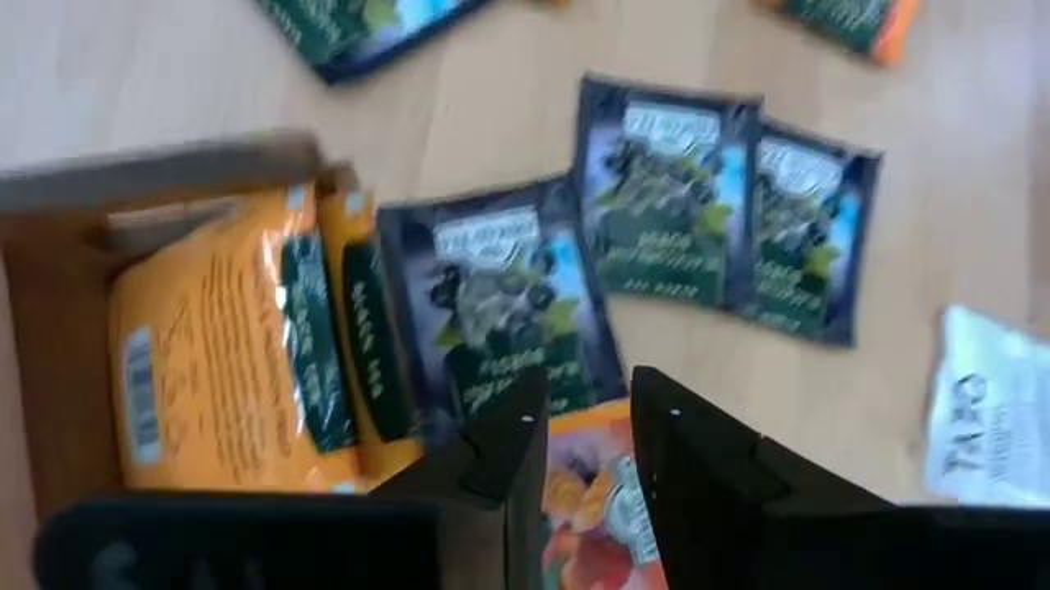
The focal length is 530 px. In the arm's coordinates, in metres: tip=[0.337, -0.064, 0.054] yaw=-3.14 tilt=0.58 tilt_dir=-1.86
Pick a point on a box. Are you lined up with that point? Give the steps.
Box: at (68, 312)
Spot straight below the gripper: (529, 401)
Gap right in the image ≈ -0.110 m
Gap up in the image ≈ 0.018 m
Image right, in the arm's axes = (cos(yaw), sin(yaw)) = (cos(-3.14), sin(-3.14)) = (-1.000, -0.002)
Image up, in the arm's axes = (-sin(yaw), cos(yaw)) = (0.002, -1.000)
Move = gap right × image right + gap up × image up = -0.110 × (-1.000, -0.002) + 0.018 × (0.002, -1.000) = (0.110, -0.018) m
Target = tip + move = (0.337, -0.064) + (0.110, -0.018) = (0.447, -0.082) m
Length of the move = √(0.110² + (-0.018)²) = 0.111 m
Lined up (within 0.02 m)? 0.111 ≥ 0.02, so no
